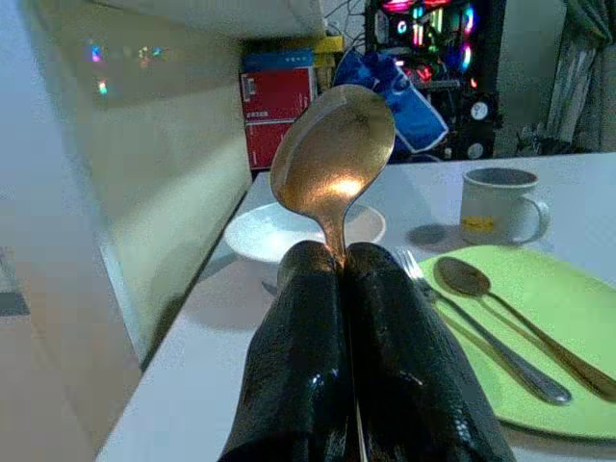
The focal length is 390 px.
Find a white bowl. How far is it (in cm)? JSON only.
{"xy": [290, 228], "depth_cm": 43.2}
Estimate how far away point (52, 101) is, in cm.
26.2
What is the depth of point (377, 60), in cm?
89.2
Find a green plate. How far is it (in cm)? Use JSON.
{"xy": [568, 313], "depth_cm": 32.5}
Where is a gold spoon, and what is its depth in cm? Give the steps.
Location: (331, 159)
Opposite edges: (279, 144), (371, 184)
Size in pixels = √((371 − 279)² + (184 − 144)²) = 100 px
Real size ≈ 3.3 cm
Distance from the camera = focal length × real size / size in pixels = 390 × 3.3 / 100 = 12.9 cm
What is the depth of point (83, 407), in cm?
41.4
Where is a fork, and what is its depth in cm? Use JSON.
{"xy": [482, 327], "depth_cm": 30.9}
